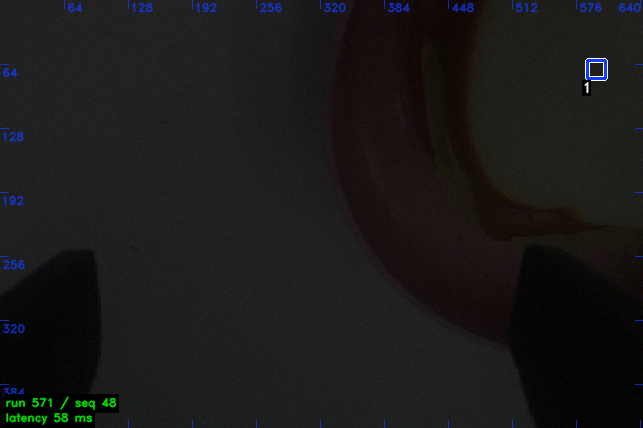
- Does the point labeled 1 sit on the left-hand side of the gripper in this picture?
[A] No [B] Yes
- A
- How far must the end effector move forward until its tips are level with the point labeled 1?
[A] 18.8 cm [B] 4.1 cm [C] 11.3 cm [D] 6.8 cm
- C
